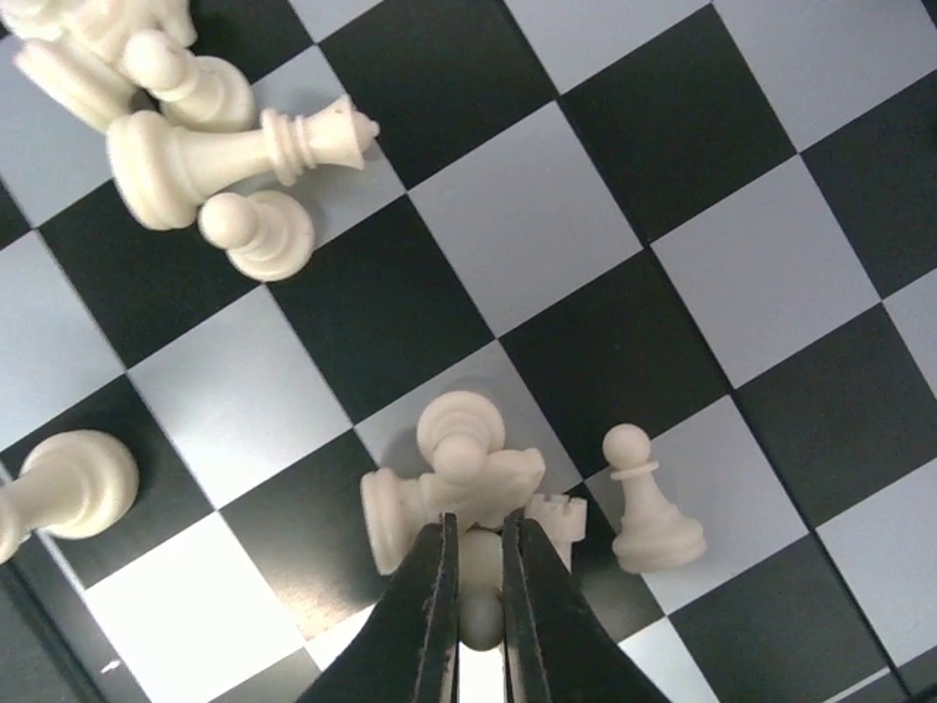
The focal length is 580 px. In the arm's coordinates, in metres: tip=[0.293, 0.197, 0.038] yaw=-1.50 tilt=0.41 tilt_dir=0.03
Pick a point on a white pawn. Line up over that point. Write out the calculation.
White pawn: pixel (659, 538)
Where the gripper would land: (479, 552)
Gap right in the image ≈ 0.031 m
Gap up in the image ≈ 0.002 m
Image right, in the arm's axes = (cos(yaw), sin(yaw)) = (cos(-1.50), sin(-1.50)) = (0.071, -0.997)
Image up, in the arm's axes = (-sin(yaw), cos(yaw)) = (0.997, 0.071)
Move = gap right * image right + gap up * image up = 0.031 * (0.071, -0.997) + 0.002 * (0.997, 0.071) = (0.004, -0.031) m
Goal = tip + move = (0.293, 0.197) + (0.004, -0.031) = (0.297, 0.166) m
Length of the move = sqrt(0.004^2 + (-0.031)^2) = 0.031 m
Lined up to begin with (within 0.02 m)? 0.031 >= 0.02, so no
